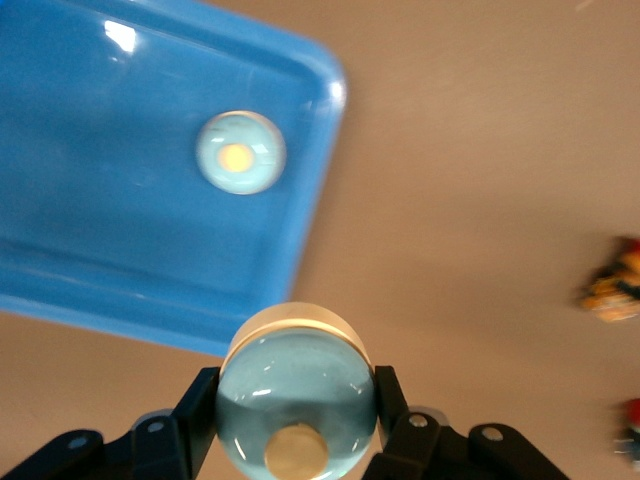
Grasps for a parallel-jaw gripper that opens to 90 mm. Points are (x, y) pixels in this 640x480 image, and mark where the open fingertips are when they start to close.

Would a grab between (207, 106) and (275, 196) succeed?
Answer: Yes

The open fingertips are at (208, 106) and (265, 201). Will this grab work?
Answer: Yes

